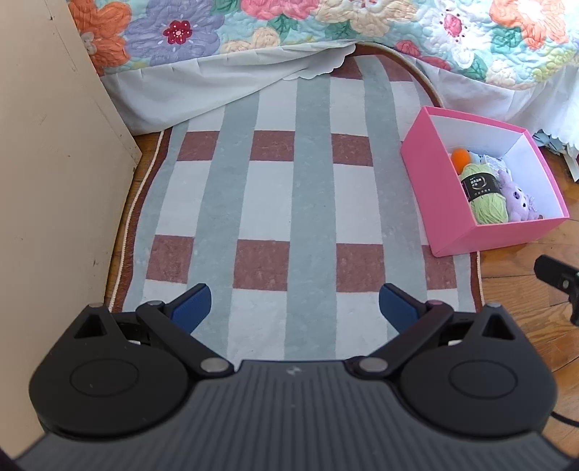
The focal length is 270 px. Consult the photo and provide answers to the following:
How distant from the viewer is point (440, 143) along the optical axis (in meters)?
0.313

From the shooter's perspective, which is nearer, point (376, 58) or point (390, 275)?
point (390, 275)

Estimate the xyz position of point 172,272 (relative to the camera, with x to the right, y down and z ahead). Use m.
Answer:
(-0.166, 0.068, 0.345)

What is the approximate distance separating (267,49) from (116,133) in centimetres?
29.2

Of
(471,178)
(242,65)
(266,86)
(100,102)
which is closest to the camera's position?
(100,102)

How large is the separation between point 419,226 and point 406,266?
0.070m

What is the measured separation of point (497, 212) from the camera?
0.319 metres

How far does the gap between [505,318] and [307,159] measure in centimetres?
39.1

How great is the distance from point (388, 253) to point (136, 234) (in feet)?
1.240

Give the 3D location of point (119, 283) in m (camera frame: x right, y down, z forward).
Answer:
(-0.255, 0.089, 0.333)

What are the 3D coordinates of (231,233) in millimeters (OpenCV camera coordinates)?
(-85, 15, 373)

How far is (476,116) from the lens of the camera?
1.169 feet

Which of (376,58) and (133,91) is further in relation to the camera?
(376,58)

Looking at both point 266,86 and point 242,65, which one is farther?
point 266,86

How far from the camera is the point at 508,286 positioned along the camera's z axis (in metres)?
0.346

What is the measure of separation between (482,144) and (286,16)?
1.432 ft

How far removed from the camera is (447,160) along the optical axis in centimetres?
30.2

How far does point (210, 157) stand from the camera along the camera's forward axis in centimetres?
43.0

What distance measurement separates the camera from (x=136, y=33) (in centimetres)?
28.6

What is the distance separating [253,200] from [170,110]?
0.244 meters

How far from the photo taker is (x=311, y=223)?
0.383 metres

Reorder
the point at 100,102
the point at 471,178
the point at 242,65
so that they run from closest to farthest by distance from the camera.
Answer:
the point at 100,102, the point at 471,178, the point at 242,65

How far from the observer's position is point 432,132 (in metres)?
0.328
